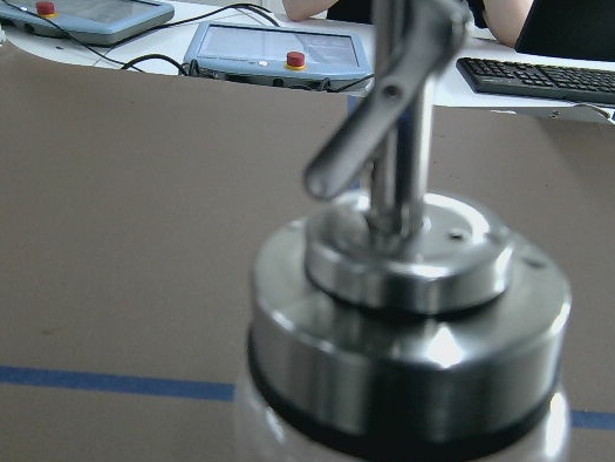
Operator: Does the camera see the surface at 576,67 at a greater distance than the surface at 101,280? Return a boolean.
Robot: True
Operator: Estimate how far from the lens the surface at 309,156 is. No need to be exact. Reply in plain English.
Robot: 476 mm.
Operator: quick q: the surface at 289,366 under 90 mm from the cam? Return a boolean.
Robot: False
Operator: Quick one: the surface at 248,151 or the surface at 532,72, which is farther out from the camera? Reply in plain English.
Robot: The surface at 532,72 sits farther back.
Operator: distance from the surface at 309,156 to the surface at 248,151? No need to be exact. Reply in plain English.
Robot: I get 53 mm.
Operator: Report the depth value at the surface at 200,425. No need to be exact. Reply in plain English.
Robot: Its depth is about 257 mm.
